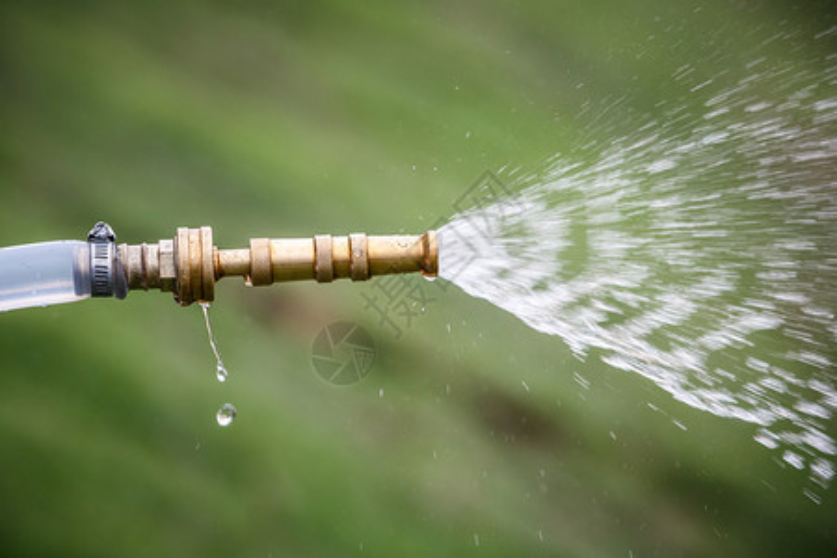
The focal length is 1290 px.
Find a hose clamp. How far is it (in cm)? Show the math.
Position in the image: (105, 263)
Edge pixels: (99, 222), (110, 294)
Apparent size = √((110 − 99)² + (294 − 222)²) = 73 px
Physical size ≈ 3.4 cm
Distance from the camera = focal length × physical size / apparent size = 1290 × 3.4 / 73 = 60.1 cm
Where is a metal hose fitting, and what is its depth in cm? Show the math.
Position in the image: (274, 261)
Edge pixels: (125, 268), (438, 253)
Apparent size = √((438 − 125)² + (268 − 253)²) = 313 px
Physical size ≈ 14.7 cm
Distance from the camera = focal length × physical size / apparent size = 1290 × 14.7 / 313 = 60.6 cm
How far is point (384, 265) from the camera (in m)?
0.61
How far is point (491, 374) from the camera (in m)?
0.84
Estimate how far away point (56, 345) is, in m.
0.78
